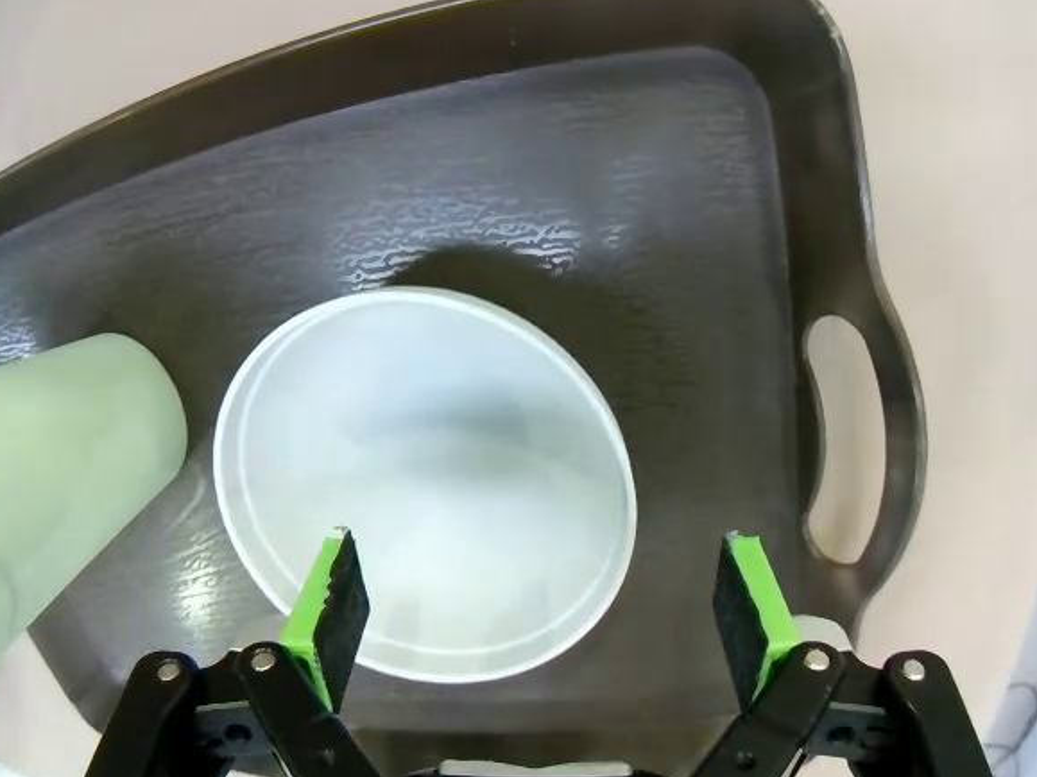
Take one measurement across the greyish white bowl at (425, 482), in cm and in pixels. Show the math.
Actual size: about 11.3 cm
Opposite edges: (244, 361), (611, 601)
Apparent size = sqrt((611 - 244)^2 + (601 - 361)^2) = 439 px
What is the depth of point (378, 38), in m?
0.16
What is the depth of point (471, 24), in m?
0.16
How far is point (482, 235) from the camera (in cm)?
19.3
